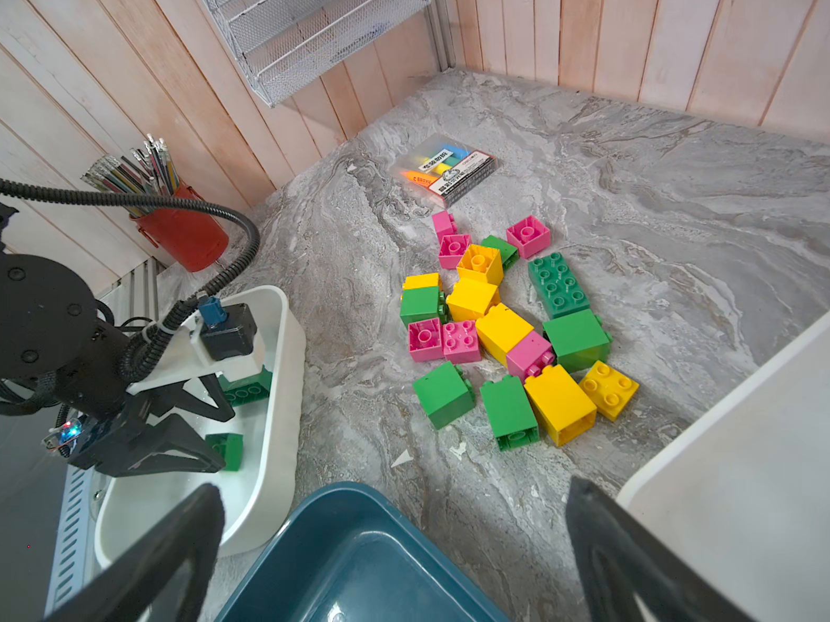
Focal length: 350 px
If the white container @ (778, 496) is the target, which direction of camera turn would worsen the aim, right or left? left
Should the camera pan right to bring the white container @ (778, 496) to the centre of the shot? yes
